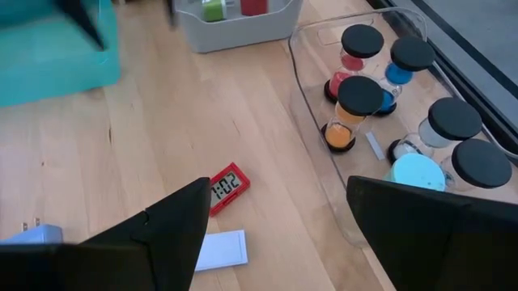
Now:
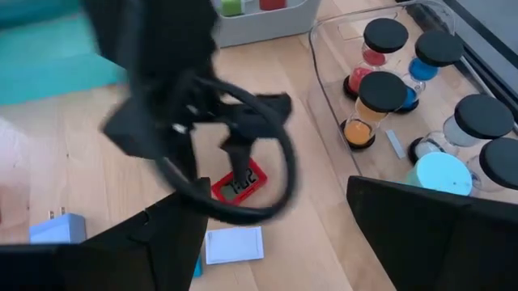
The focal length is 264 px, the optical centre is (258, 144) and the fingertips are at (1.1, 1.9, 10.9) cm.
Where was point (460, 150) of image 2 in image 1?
[435, 151]
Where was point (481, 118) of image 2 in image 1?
[452, 120]
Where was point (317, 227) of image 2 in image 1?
[300, 230]
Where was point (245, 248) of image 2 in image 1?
[229, 253]
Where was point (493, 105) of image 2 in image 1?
[463, 108]
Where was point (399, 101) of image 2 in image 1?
[377, 104]
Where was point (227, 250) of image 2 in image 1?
[211, 256]
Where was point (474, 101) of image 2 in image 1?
[446, 104]
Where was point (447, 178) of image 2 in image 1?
[422, 178]
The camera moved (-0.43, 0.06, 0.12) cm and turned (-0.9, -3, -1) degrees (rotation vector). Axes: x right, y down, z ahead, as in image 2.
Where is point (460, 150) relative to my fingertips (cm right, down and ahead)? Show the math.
Match in image 1: (435, 151)
Lens distortion: small
Without the rotation = (435, 151) rotated by (0.9, 3, 1) degrees = (456, 150)
Disparity in x = 456 - 460 = -4 px, too small to triangulate
Estimated depth ≈ 28.0 cm
Right of the camera ≈ 21.7 cm
Down from the camera ≈ 0.7 cm
From the fingertips = (right, down, depth) - fingertips = (21.7, 0.7, 28.0) - (1.1, 1.9, 10.9) = (20.6, -1.2, 17.1) cm
Would the fingertips close on that exact spot? no
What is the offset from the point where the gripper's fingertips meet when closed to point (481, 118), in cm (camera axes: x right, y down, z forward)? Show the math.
Match in image 1: (452, 120)
Lens distortion: small
Without the rotation = (452, 120) rotated by (0.9, 3, 1) degrees = (475, 118)
Disparity in x = 475 - 481 = -6 px, too small to triangulate
Estimated depth ≈ 23.8 cm
Right of the camera ≈ 20.4 cm
Down from the camera ≈ -2.4 cm
From the fingertips = (right, down, depth) - fingertips = (20.4, -2.4, 23.8) - (1.1, 1.9, 10.9) = (19.3, -4.3, 12.9) cm
Would the fingertips close on that exact spot? no
